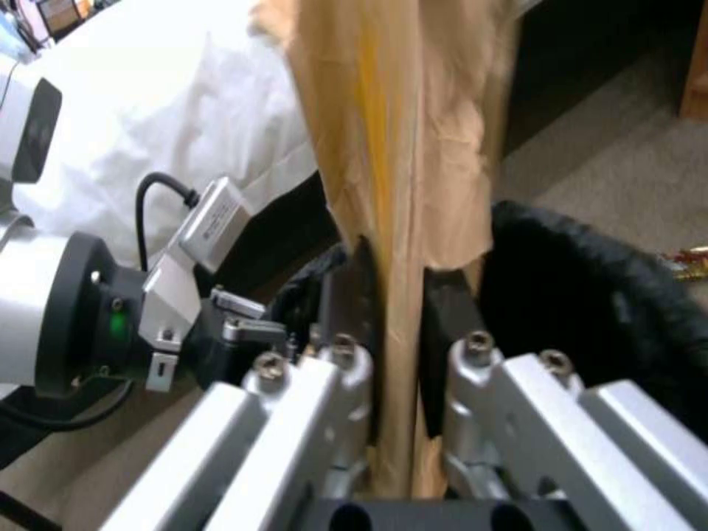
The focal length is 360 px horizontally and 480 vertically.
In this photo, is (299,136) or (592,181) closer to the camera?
(299,136)

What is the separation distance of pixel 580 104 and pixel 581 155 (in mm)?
205

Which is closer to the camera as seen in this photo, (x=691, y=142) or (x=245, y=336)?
(x=245, y=336)

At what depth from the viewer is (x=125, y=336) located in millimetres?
189

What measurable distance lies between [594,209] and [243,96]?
0.750 meters

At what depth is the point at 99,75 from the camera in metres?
0.428

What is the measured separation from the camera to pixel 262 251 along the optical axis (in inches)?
26.34

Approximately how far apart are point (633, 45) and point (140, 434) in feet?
5.237

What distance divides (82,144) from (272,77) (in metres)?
0.240

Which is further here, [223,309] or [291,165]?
[291,165]

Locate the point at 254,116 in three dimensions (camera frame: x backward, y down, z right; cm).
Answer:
(-49.0, -15.3, -13.9)

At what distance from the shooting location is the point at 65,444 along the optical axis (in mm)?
864

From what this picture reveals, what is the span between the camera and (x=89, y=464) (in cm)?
80.1

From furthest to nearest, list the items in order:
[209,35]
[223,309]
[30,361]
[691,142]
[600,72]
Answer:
[600,72]
[691,142]
[209,35]
[223,309]
[30,361]

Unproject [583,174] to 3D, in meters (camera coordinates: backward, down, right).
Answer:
(-0.860, -0.165, 0.553)

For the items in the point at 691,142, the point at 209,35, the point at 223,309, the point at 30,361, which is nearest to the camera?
the point at 30,361

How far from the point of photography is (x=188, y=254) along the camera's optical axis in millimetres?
208

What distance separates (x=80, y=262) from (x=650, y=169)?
103.1cm

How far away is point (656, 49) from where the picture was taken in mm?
1058

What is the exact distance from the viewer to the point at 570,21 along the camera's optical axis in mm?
723

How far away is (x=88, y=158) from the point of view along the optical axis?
0.437 m

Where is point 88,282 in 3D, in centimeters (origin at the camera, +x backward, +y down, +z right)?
(-17.7, 0.7, -13.4)

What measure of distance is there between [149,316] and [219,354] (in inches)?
1.55
